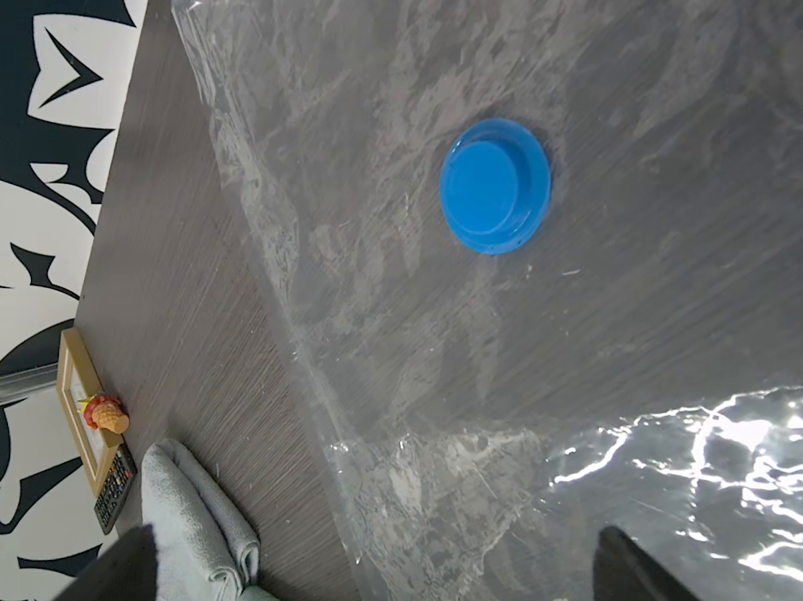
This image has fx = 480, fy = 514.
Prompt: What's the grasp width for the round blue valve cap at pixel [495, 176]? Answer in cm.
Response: 4.6 cm

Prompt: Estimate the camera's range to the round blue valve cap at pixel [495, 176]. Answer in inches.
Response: 7.8 in

